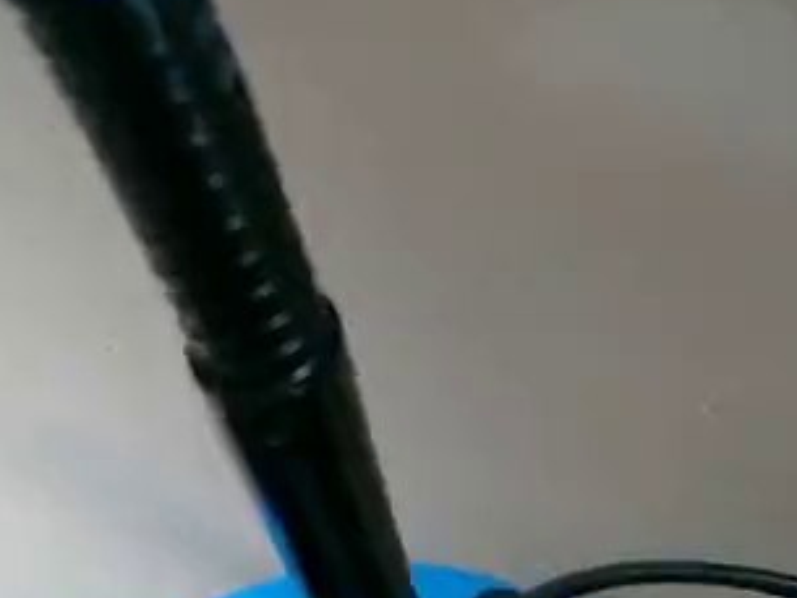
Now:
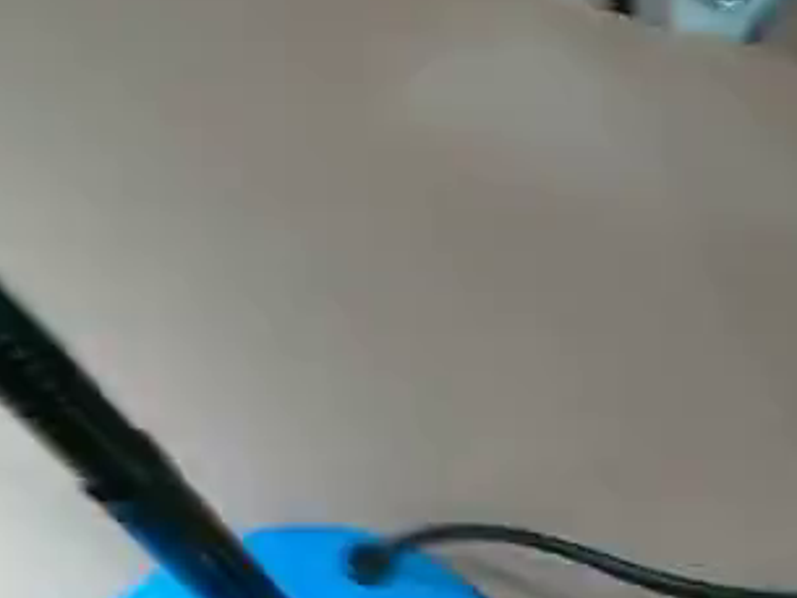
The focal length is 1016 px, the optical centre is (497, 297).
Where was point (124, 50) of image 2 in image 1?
hidden
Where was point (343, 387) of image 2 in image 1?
[458, 391]
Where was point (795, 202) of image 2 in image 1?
out of view
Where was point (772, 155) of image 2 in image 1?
out of view
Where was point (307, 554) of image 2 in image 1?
out of view
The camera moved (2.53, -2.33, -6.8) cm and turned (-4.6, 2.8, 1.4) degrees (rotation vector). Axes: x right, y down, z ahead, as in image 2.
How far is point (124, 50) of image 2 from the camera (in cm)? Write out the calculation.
Same point in image 1: hidden, so can't triangulate
Depth by eye ≈ 38.5 cm
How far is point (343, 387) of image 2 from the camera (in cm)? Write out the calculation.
Same point in image 1: (458, 391)
Lens distortion: small
Corrected for the turn = (458, 391) rotated by (4.6, -2.8, -1.4) degrees = (410, 311)
Parallax in y = 311 - 387 = -76 px
Pixels from centre = 311 - 297 = 14 px
Depth = (focal length × move down - pixels from centre × move ahead) / parallax = (1016 × (-2.33) - 14 × (-6.8)) / (-76) = (-2367.28 - (-95.2)) / (-76) = -2272.08 / (-76) = 29.9 cm
